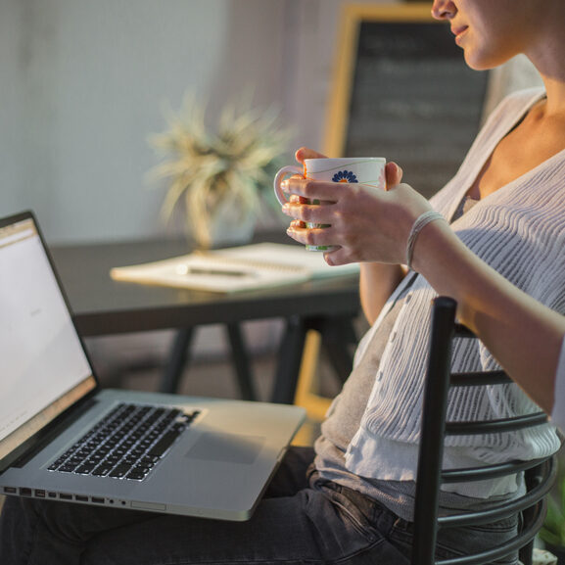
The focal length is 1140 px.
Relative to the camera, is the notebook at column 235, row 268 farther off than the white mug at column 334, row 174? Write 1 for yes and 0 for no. 1
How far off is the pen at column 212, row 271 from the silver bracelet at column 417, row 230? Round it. Roughly 71cm.
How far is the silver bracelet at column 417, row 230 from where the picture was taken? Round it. Roughly 107cm.
